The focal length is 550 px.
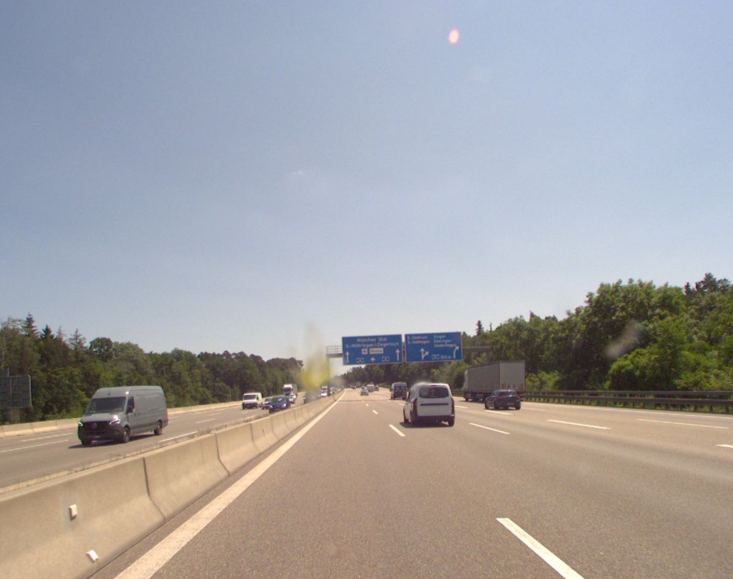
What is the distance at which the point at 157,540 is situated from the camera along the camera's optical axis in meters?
5.24

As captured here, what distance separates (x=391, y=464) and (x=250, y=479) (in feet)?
9.85

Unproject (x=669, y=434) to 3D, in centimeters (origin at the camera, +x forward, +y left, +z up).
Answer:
(1632, -904, -431)

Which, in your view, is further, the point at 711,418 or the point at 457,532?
the point at 711,418

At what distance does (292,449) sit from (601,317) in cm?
5244

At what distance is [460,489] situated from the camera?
7925 mm

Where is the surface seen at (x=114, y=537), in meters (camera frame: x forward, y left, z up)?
(4.83, 2.41, -2.32)

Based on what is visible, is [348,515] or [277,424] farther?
[277,424]

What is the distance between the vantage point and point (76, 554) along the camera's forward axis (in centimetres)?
415

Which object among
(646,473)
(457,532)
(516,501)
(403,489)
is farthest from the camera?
(646,473)

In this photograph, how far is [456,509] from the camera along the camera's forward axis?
21.4 feet

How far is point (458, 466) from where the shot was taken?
410 inches

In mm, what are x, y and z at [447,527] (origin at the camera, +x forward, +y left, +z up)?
(5708, -884, -2559)

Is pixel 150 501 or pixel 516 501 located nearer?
pixel 150 501

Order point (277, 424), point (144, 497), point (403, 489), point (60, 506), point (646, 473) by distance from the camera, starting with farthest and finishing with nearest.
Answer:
point (277, 424) → point (646, 473) → point (403, 489) → point (144, 497) → point (60, 506)

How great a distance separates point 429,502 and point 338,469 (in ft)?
11.5

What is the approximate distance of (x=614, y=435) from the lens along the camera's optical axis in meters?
16.2

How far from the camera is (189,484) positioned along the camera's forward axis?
749 centimetres

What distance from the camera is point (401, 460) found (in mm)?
11406

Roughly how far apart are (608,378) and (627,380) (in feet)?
24.5

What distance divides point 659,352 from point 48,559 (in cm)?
4564

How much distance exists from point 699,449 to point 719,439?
2.88m

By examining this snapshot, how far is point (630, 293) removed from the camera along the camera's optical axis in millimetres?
58037
